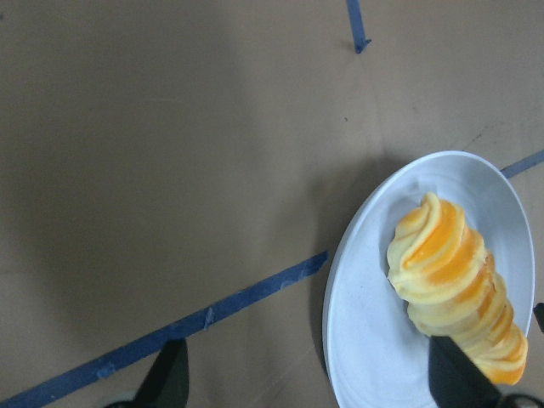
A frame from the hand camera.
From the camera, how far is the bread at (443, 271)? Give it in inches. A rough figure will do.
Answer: About 9 inches from the camera.
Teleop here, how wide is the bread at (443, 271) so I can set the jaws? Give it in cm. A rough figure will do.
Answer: About 6 centimetres across.
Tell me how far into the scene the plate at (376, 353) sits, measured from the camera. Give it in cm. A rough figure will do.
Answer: 26 centimetres or so.
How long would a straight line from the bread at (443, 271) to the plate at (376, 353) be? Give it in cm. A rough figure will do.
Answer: roughly 7 centimetres
